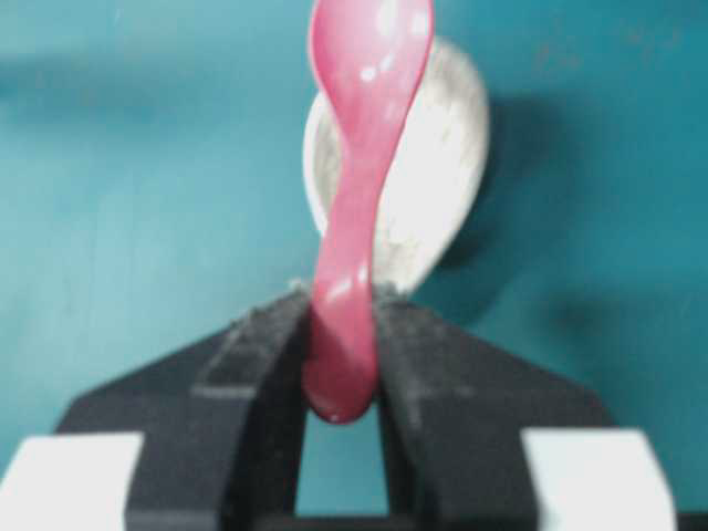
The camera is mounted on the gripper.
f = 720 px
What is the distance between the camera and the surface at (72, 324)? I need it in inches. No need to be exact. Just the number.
11

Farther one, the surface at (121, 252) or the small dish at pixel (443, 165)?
surface at (121, 252)

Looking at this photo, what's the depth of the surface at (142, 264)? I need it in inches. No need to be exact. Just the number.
11

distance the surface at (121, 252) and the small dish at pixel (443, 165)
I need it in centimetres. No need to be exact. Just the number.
14

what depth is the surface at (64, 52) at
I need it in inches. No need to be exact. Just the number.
14

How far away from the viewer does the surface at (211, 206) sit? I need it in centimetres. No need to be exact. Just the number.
29

